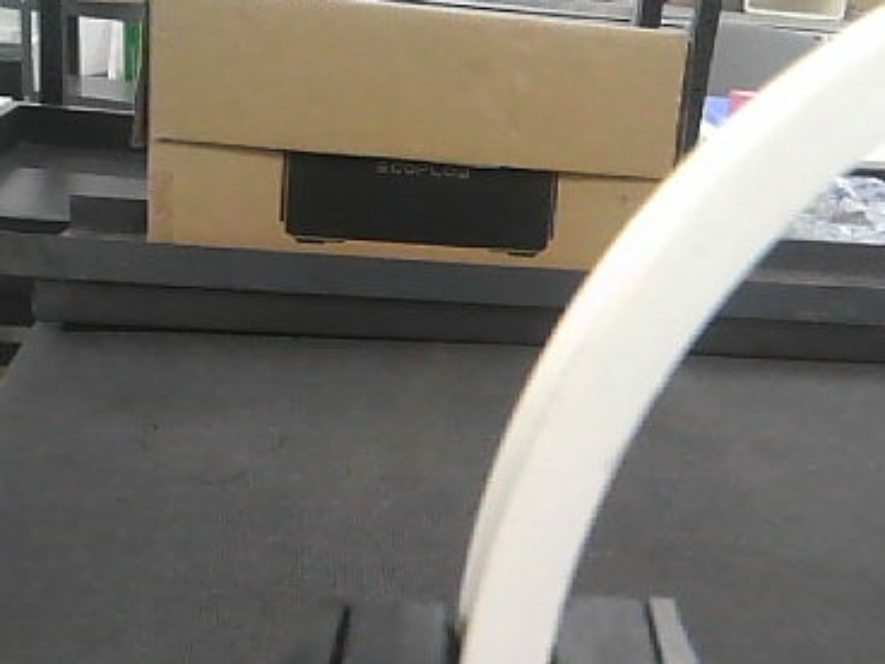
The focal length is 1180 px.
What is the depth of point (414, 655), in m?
0.10
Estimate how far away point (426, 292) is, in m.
1.02
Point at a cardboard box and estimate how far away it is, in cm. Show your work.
Location: (417, 131)
Endpoints: (150, 112), (673, 155)
Span in pixels = √((673 − 150)² + (155 − 112)²) = 525 px
Actual span ≈ 44.2 cm
Distance = focal length × actual span / span in pixels = 1180 × 44.2 / 525 = 99.3 cm
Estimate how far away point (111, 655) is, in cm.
61.7
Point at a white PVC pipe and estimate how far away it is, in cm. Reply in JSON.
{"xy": [717, 215], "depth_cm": 9.2}
